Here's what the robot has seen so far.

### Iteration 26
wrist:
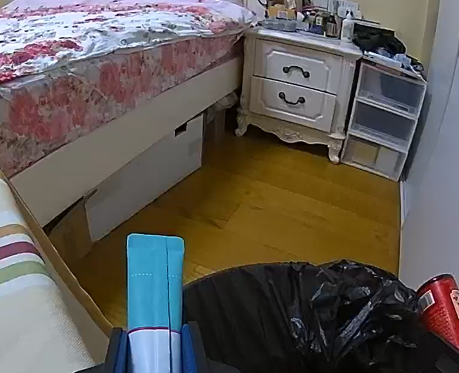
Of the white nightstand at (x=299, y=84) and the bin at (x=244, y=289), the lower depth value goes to the bin.
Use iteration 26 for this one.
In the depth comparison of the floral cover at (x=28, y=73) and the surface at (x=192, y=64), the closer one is the floral cover at (x=28, y=73).
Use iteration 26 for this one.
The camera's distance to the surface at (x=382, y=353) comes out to 28 centimetres.

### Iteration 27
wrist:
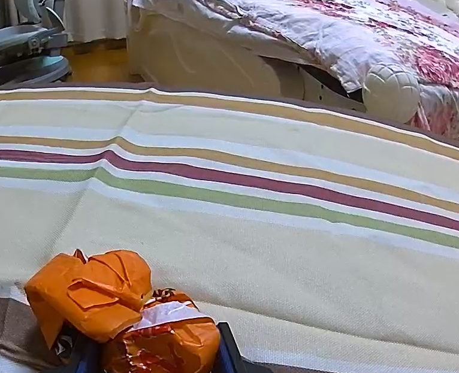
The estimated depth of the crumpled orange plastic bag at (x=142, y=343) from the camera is 9 centimetres.
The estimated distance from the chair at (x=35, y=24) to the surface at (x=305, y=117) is 206 centimetres.
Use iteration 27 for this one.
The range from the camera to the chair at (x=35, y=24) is 177 centimetres.
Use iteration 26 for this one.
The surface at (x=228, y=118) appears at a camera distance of 186 centimetres.
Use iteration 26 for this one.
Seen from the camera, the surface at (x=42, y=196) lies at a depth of 76 centimetres.
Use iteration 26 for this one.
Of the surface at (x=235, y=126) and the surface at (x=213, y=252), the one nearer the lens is the surface at (x=213, y=252).
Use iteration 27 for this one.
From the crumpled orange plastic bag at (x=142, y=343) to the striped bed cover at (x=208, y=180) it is 13 centimetres.
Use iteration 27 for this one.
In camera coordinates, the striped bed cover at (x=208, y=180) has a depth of 22 centimetres.
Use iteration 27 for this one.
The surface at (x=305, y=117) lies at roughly 31 centimetres from the camera.
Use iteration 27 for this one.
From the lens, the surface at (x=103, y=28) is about 244 centimetres away.
